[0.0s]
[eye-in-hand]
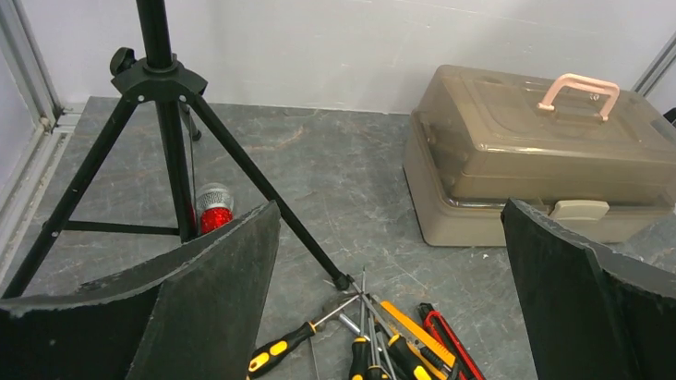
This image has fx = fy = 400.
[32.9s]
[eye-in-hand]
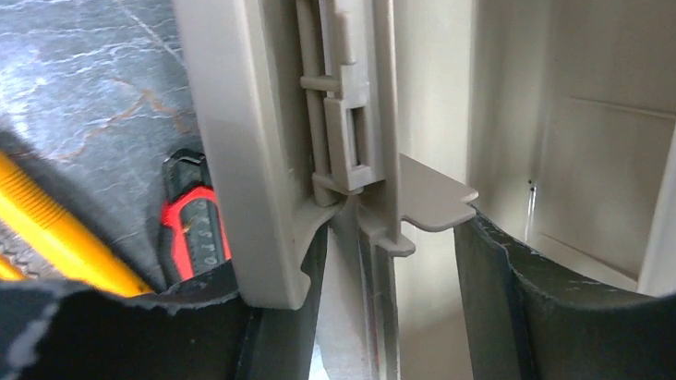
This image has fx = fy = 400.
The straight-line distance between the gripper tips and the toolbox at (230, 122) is 9.9 cm.
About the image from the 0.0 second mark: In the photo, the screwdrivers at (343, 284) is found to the left of the gripper.
